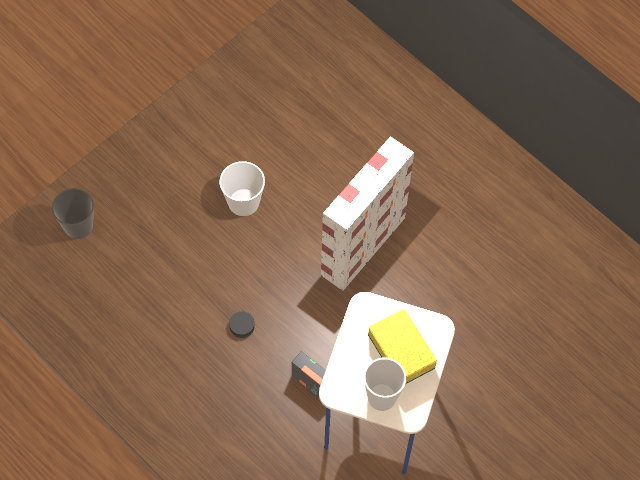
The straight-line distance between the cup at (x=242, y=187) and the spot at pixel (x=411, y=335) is 2 ft.
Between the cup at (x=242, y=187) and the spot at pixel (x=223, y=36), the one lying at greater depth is the spot at pixel (x=223, y=36).
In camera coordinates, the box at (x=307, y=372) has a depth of 9 ft.
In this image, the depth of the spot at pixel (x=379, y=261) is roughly 9 ft.
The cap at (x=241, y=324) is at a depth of 9 ft.
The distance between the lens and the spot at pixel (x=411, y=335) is 8 ft.
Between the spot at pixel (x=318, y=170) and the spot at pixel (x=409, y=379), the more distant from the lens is the spot at pixel (x=318, y=170).
